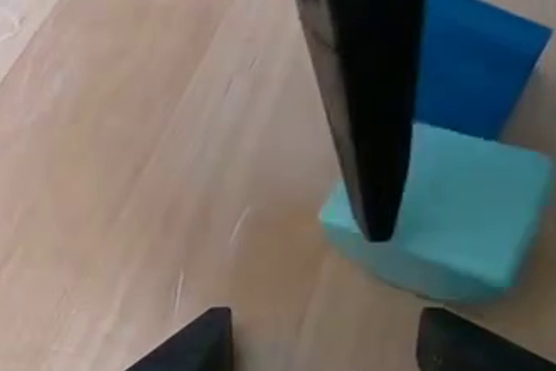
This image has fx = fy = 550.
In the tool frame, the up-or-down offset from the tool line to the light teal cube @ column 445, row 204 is 0.03 m up.
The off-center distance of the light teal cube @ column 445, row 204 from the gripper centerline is 0.02 m right.
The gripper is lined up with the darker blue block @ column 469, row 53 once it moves 0.03 m right and 0.05 m up.
